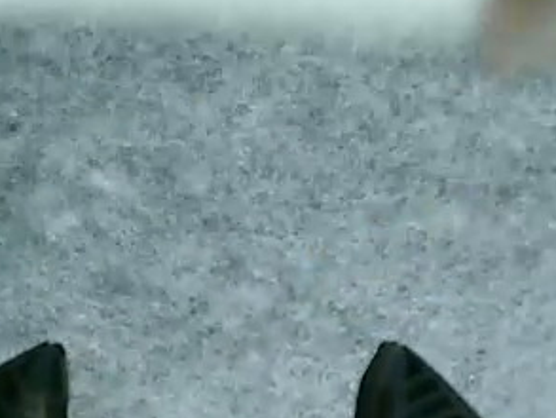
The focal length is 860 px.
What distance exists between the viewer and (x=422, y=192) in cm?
19.0

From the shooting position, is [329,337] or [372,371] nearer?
[372,371]

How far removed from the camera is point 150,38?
16.6 centimetres

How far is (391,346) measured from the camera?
12.4 centimetres

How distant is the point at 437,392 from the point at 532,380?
104 millimetres

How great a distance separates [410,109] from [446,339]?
55 millimetres

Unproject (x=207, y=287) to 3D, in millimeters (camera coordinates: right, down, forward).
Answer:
(-15, 17, 186)

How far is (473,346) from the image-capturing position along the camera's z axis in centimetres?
20.5

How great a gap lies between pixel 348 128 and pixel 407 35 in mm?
21

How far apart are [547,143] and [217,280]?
75mm

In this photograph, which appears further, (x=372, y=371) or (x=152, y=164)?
(x=152, y=164)

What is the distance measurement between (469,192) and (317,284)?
3.7cm

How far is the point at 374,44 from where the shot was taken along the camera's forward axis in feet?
0.581

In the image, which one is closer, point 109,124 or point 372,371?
point 372,371

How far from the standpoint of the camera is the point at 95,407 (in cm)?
19.0

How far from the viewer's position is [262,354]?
7.65 inches

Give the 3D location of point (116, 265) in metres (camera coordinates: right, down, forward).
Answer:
(-0.034, 0.012, 0.180)

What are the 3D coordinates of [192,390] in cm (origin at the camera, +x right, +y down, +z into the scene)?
(-1.9, 4.1, 19.3)

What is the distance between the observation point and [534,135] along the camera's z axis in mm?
191

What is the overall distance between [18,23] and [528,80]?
4.08 inches

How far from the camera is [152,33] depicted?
16.6 centimetres
